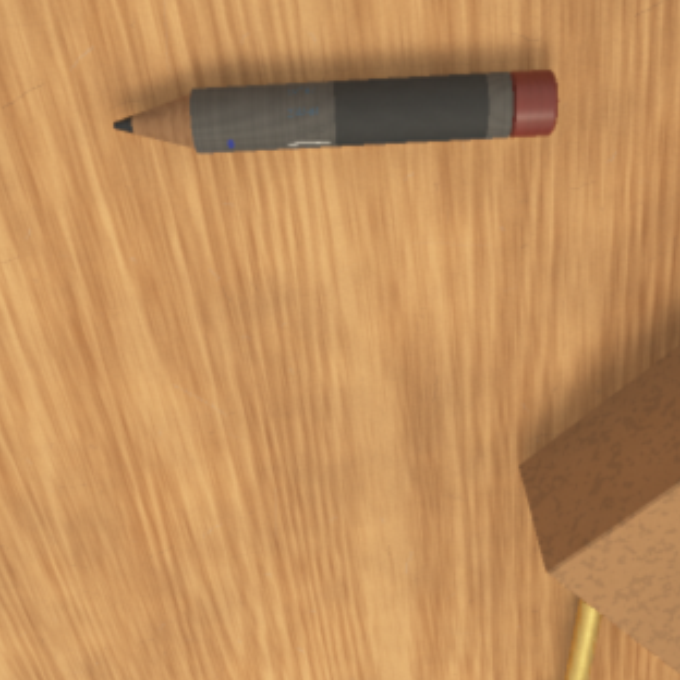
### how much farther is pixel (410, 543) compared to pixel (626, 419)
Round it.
Approx. 5 cm

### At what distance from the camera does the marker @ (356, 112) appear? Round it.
Approx. 26 cm

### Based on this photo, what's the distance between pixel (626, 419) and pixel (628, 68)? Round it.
Approx. 11 cm

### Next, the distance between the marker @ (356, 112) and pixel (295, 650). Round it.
Approx. 23 cm

